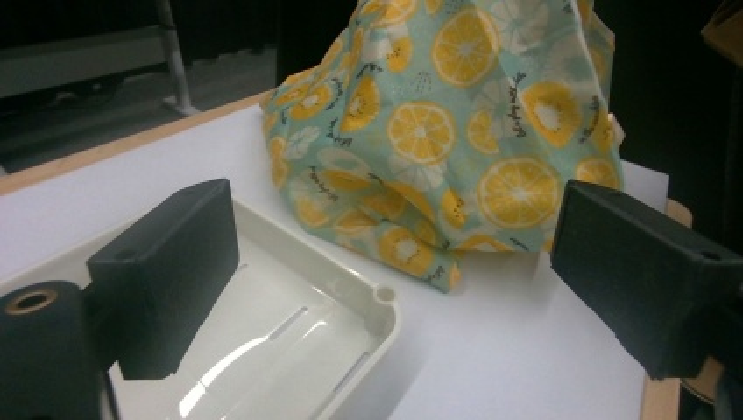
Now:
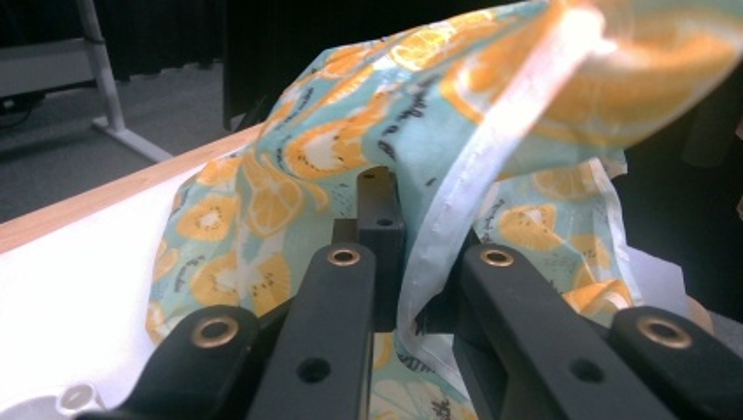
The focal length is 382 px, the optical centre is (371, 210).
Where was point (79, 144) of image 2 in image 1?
[153, 120]
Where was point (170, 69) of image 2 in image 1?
[227, 54]
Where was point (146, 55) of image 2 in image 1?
[206, 41]
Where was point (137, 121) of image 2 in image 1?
[200, 100]
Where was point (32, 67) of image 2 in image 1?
[119, 51]
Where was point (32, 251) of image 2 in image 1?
[173, 140]
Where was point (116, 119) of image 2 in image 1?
[183, 97]
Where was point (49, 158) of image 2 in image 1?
[130, 131]
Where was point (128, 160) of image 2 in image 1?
hidden
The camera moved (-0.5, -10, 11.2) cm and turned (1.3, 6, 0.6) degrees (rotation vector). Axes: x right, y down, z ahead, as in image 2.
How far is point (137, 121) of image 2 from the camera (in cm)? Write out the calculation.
Same point in image 1: (200, 100)
Lens distortion: small
Without the rotation = (200, 100) rotated by (-1.3, -6, -0.6) degrees = (150, 106)
Disparity in y = 106 - 121 = -15 px
Pixels from centre = 106 - 210 = -104 px
Depth = (focal length · move down - pixels from centre · move ahead) / disparity = (382 · (-10) - (-104) · 11.2) / (-15) = (-3820 - (-1164.8)) / (-15) = -2655.2 / (-15) = 177.0 cm
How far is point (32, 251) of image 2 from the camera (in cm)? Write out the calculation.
Same point in image 1: (173, 140)
Lens distortion: small
Without the rotation = (173, 140) rotated by (-1.3, -6, -0.6) degrees = (119, 147)
Disparity in y = 147 - 251 = -104 px
Pixels from centre = 147 - 210 = -63 px
Depth = (focal length · move down - pixels from centre · move ahead) / disparity = (382 · (-10) - (-63) · 11.2) / (-104) = (-3820 - (-705.6)) / (-104) = -3114.4 / (-104) = 29.9 cm
